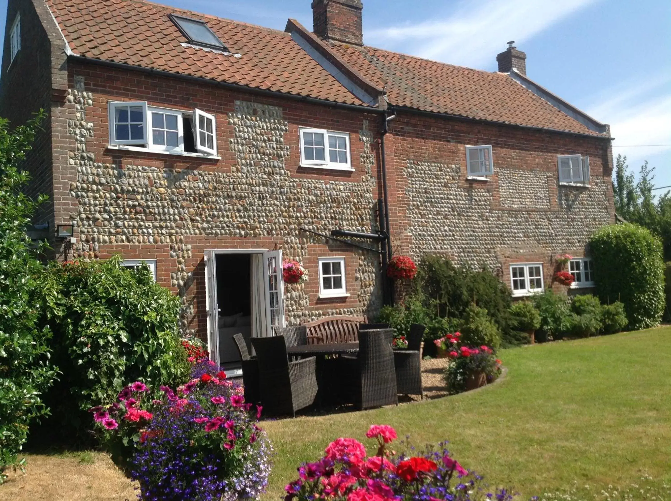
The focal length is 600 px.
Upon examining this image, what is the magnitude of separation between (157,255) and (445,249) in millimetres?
7635

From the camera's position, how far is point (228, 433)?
171 inches

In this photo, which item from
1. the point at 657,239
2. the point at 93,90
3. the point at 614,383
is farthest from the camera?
the point at 657,239

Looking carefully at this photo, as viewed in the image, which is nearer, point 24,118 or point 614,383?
point 614,383

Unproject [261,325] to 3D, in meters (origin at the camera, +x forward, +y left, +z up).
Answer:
(12.43, 1.54, -1.56)

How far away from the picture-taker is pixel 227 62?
1346 cm

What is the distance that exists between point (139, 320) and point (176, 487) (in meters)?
3.10

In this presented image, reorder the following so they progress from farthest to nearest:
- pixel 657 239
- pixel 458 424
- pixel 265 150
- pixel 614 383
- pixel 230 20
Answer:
1. pixel 657 239
2. pixel 230 20
3. pixel 265 150
4. pixel 614 383
5. pixel 458 424

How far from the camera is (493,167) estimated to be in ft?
54.7

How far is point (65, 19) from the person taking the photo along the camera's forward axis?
11969mm

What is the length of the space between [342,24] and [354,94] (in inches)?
180

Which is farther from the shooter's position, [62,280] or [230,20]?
[230,20]

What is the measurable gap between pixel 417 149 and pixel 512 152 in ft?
12.1

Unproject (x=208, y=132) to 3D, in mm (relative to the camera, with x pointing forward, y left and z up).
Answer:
(12008, 2549, 2380)

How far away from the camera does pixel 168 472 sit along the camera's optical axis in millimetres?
4250

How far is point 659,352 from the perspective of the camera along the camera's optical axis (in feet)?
38.9

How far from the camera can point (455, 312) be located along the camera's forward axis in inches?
568

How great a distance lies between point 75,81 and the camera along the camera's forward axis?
10680mm

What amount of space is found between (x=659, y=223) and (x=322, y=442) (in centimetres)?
2348

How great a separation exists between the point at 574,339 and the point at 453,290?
4056 mm

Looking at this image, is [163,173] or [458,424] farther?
[163,173]

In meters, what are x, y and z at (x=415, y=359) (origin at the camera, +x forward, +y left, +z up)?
(8.80, -1.18, -1.61)

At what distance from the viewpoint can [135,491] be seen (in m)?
5.33
